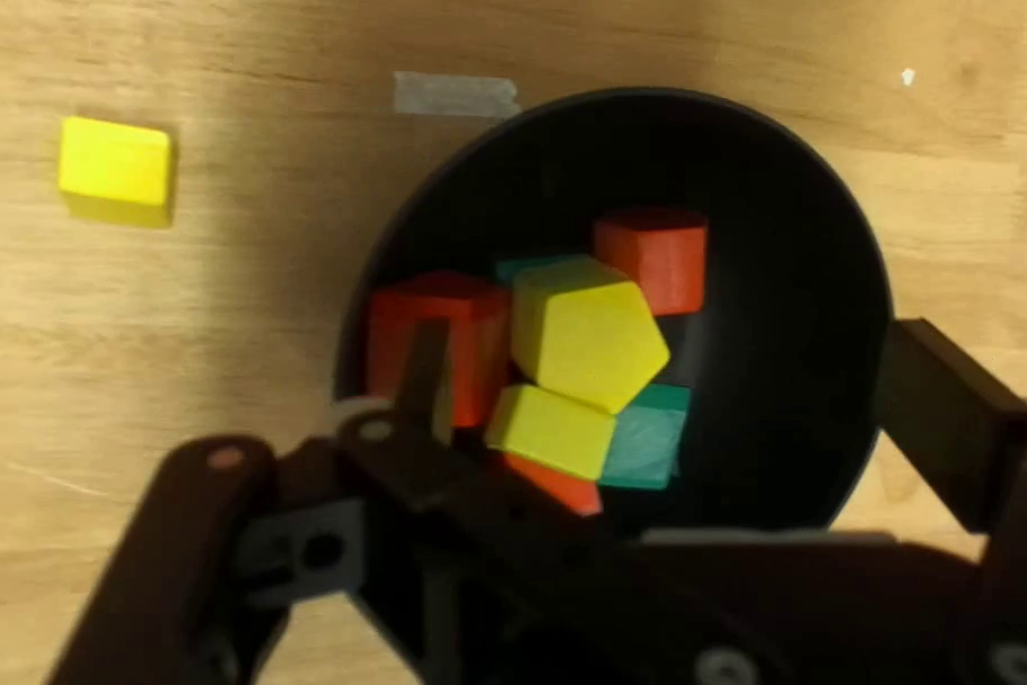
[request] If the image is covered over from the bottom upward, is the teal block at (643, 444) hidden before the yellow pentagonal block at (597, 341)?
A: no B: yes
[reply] B
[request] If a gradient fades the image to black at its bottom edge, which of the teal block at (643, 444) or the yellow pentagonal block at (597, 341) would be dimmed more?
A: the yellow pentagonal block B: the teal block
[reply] B
